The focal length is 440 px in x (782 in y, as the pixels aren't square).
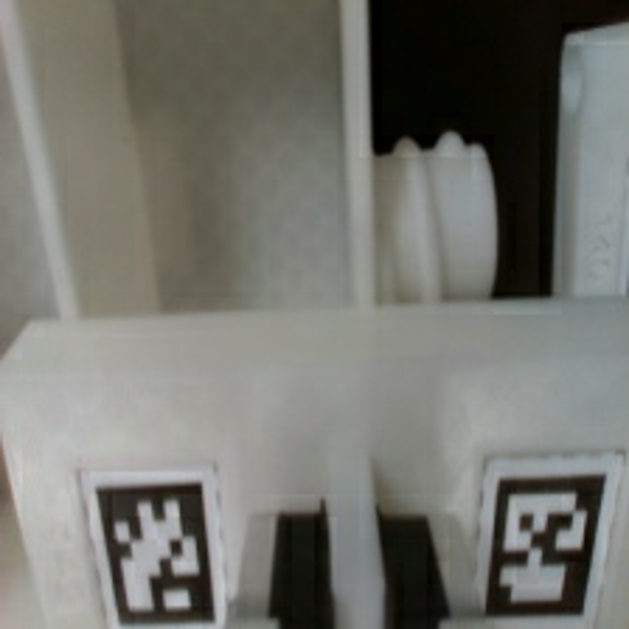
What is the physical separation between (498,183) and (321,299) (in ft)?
0.18

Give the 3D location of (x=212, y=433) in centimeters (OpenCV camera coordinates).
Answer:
(-1.7, 1.1, 7.0)

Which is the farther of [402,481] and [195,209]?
[195,209]

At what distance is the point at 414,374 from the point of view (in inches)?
2.65

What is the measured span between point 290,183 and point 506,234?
0.06 m

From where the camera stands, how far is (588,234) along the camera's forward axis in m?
0.12

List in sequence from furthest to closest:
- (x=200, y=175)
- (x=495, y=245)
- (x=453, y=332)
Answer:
(x=200, y=175) → (x=495, y=245) → (x=453, y=332)

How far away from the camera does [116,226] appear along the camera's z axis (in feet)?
0.36

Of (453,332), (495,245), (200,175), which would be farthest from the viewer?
(200,175)

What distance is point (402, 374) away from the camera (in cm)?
6.7

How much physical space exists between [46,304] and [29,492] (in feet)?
0.25

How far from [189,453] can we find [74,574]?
0.085 feet

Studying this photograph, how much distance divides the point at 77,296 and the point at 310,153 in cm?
6.2

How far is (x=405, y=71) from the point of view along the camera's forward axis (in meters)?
0.12

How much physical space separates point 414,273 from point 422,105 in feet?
0.14

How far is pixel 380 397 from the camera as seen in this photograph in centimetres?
6.8

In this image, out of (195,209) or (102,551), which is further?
(195,209)

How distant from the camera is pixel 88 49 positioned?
102mm

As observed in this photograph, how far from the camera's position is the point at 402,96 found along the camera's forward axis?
0.12 meters

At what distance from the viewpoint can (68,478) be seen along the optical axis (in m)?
0.07

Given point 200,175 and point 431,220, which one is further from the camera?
point 200,175

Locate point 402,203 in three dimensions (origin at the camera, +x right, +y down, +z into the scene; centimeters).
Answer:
(1.7, -1.2, 8.9)

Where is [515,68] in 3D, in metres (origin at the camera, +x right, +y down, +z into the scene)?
(0.052, -0.036, 0.118)
